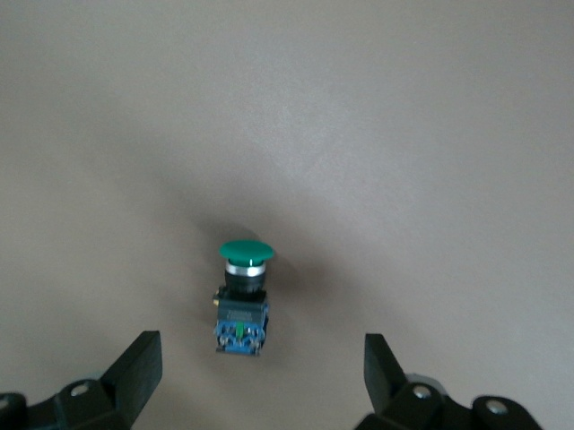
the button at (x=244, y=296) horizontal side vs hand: Left
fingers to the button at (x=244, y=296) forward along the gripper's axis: 8.2 centimeters
